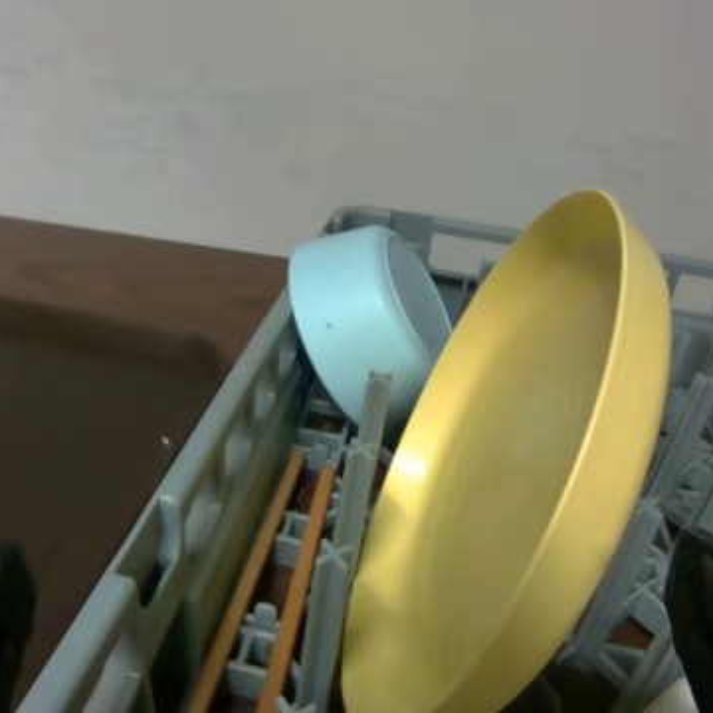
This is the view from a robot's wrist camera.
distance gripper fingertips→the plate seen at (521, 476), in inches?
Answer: 6.2 in
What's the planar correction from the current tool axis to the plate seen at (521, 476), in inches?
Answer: right by 2.7 in, then down by 2.7 in
